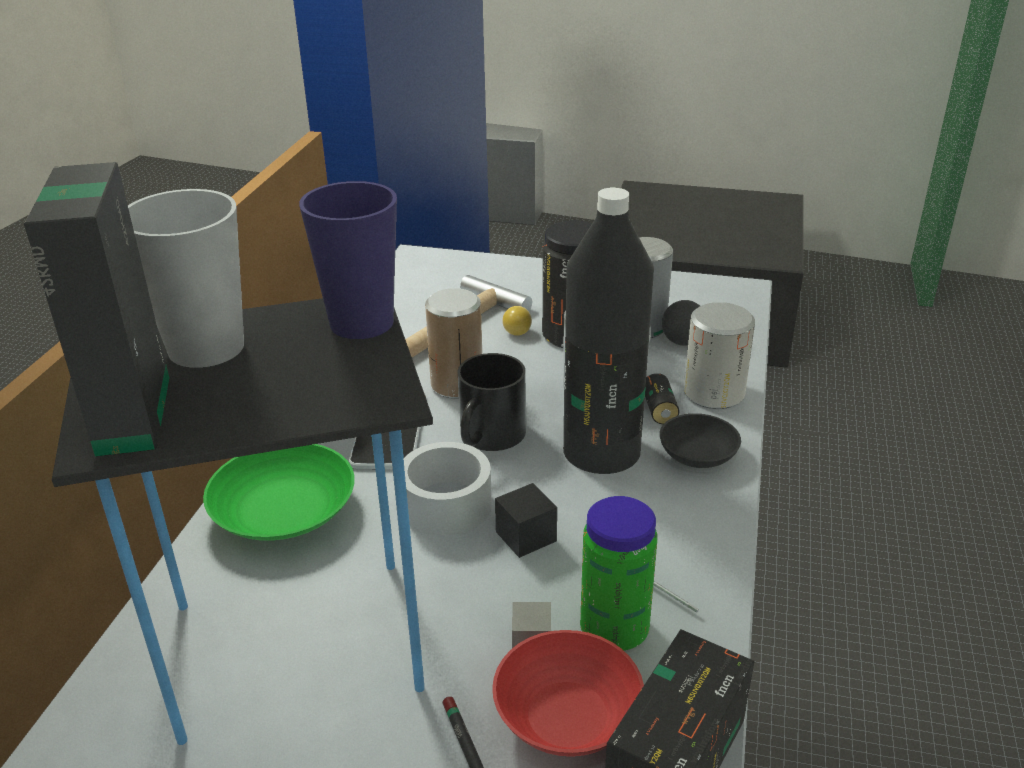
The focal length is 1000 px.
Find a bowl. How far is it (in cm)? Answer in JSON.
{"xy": [565, 691], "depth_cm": 85.3}
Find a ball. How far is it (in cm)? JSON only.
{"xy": [517, 320], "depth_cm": 132.8}
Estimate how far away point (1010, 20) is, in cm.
299.0
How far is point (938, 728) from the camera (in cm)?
189.3
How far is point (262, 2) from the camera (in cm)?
385.2
